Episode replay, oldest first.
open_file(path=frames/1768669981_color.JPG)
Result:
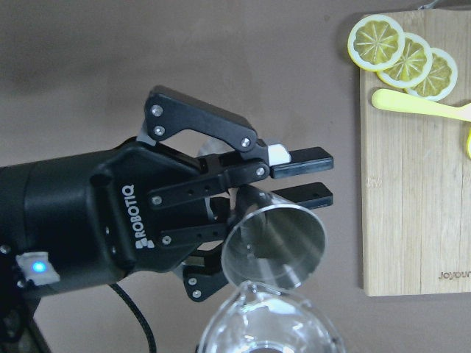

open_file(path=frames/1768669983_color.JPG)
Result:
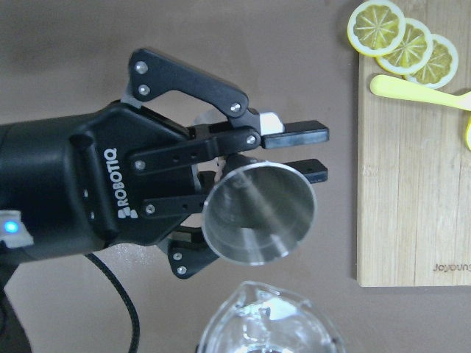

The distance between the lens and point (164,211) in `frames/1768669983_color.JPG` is 6.3 in.
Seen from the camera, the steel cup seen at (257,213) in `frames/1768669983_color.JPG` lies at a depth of 5.8 in.
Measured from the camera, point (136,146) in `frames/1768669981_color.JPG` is 6.1 in away.
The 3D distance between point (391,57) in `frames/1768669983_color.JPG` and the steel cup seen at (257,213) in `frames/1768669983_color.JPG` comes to 11.7 in.
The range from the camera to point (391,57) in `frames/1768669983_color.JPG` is 14.1 in.
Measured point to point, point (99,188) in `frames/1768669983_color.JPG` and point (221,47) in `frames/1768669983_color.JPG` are 11.1 in apart.
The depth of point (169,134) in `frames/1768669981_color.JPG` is 6.0 in.
